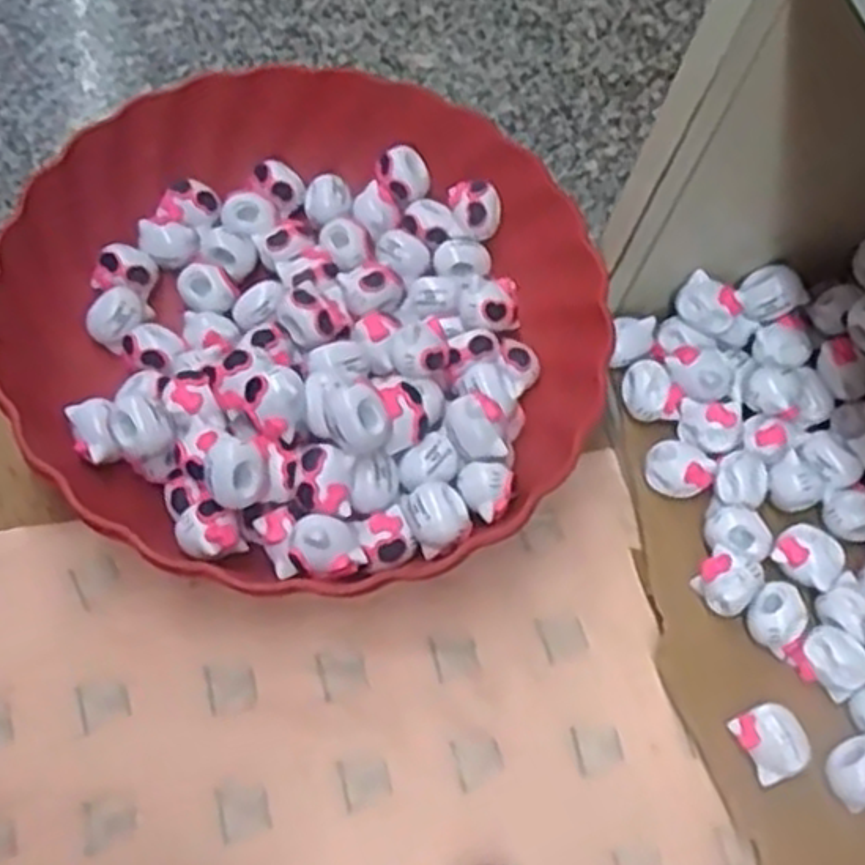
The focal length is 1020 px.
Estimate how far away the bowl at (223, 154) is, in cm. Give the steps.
Opposite edges: (0, 327), (613, 327)
Real size ~ 26.3 cm
Size in pixels = 613 - 0 = 613 px
Distance = focal length * real size / size in pixels = 1020 * 26.3 / 613 = 43.8 cm
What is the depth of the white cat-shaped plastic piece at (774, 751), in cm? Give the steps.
Opposite edges: (751, 708), (792, 778)
Real size ~ 3.0 cm
Size in pixels = sqrt((792 - 751)**2 + (778 - 708)**2) = 81 px
Distance = focal length * real size / size in pixels = 1020 * 3.0 / 81 = 37.8 cm
